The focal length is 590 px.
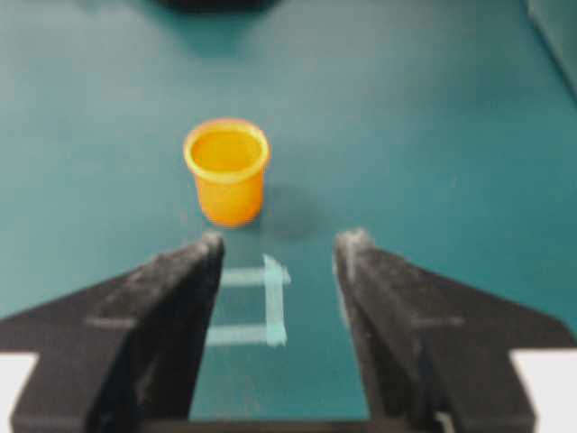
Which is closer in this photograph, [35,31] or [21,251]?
[21,251]

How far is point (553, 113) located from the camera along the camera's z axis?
21.70 inches

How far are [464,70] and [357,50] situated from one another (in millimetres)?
111

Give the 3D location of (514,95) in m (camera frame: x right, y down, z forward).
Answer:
(0.222, -0.126, 0.567)

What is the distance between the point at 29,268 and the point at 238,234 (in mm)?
149

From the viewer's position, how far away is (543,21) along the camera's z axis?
0.62 meters

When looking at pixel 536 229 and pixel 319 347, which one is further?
pixel 536 229

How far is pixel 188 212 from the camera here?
453 millimetres

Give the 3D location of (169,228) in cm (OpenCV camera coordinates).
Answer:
(-8.6, 0.3, 44.1)

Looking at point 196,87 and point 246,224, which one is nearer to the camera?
point 246,224

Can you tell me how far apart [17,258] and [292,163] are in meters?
0.22

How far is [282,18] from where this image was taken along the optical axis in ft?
2.14

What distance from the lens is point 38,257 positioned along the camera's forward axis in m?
0.42

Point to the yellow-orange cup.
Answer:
(227,172)

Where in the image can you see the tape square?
(253, 308)

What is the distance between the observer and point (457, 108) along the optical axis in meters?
0.55

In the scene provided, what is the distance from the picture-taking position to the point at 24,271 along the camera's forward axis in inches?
16.15

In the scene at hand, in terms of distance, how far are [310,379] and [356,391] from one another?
1.14 inches

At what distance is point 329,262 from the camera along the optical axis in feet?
1.39
